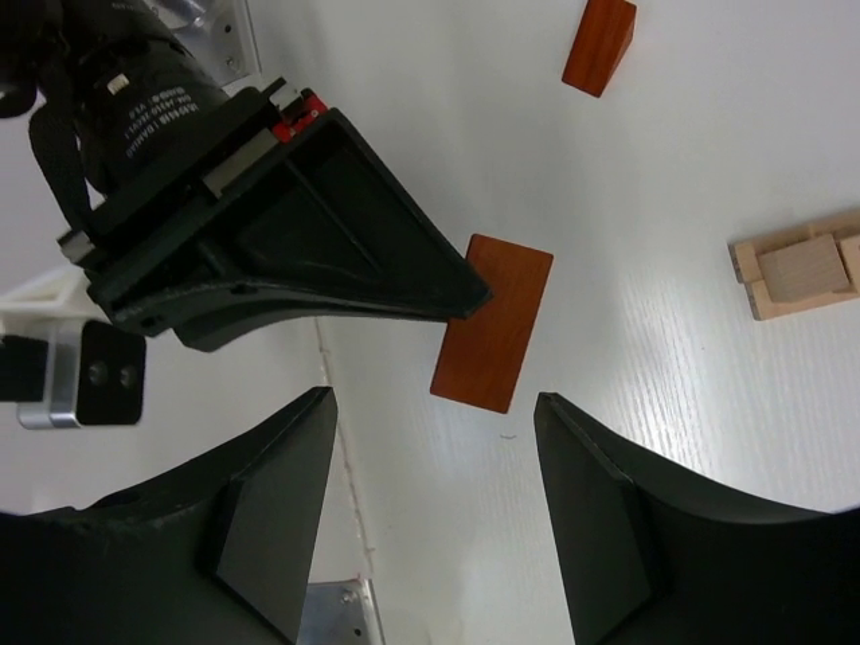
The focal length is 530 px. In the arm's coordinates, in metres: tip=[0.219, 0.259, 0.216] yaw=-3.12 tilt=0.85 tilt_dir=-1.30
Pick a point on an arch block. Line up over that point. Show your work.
Arch block: at (493, 323)
Where the gripper would land: (464, 384)
Offset right in the picture ≈ 0.011 m
Offset up in the picture ≈ 0.022 m
Picture right, in the arm's axes = (cos(yaw), sin(yaw)) = (cos(-3.12), sin(-3.12)) = (-1.000, -0.022)
Picture up, in the arm's axes = (-sin(yaw), cos(yaw)) = (0.022, -1.000)
Move = offset right × picture right + offset up × picture up = 0.011 × (-1.000, -0.022) + 0.022 × (0.022, -1.000) = (-0.011, -0.022) m
Goal = tip + move = (0.219, 0.259) + (-0.011, -0.022) = (0.208, 0.237) m
Length of the move = √((-0.011)² + (-0.022)²) = 0.025 m
Lined up before the move (within 0.02 m)? 0.025 ≥ 0.02, so no
